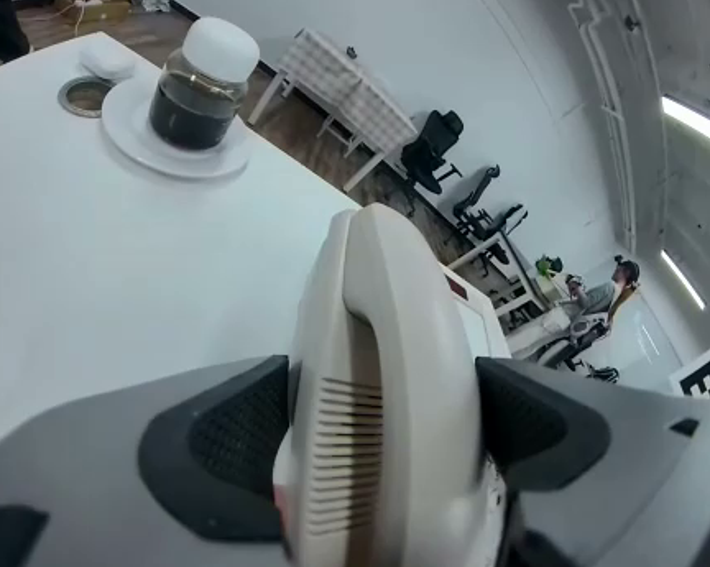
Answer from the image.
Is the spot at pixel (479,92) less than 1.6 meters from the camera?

No

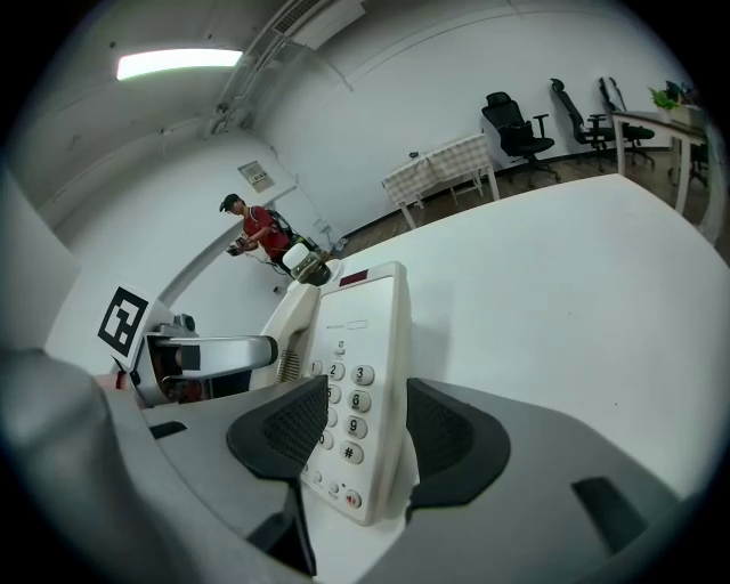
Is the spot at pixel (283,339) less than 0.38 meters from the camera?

Yes

